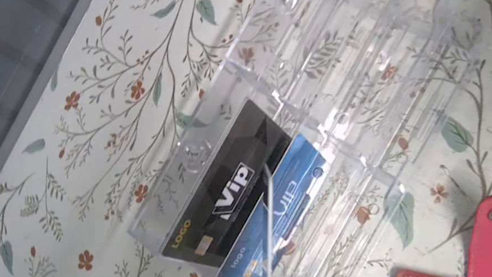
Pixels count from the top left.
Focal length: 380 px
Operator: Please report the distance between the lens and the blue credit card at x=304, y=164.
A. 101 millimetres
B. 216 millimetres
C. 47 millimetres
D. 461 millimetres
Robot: B. 216 millimetres
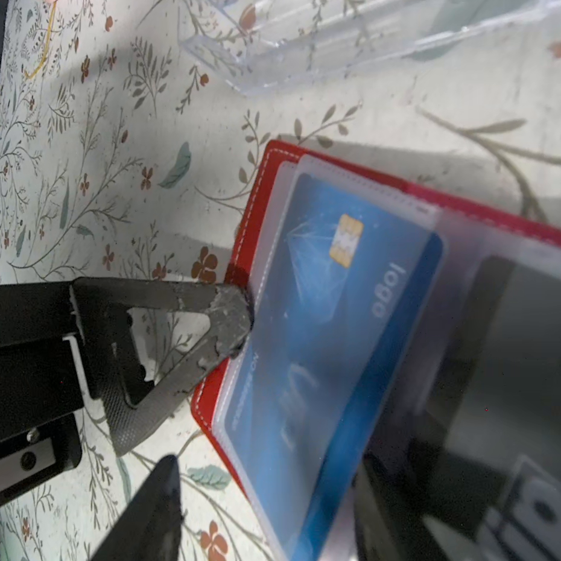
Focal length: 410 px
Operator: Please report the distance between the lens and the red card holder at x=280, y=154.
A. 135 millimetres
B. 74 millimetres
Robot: A. 135 millimetres
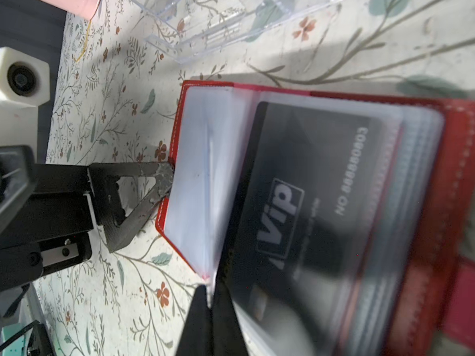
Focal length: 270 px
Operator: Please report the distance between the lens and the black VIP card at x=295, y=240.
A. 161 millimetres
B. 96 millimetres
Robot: B. 96 millimetres
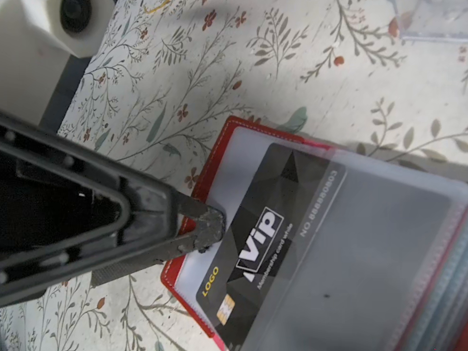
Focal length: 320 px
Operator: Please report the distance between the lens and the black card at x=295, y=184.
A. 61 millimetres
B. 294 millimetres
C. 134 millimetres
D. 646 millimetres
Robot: C. 134 millimetres
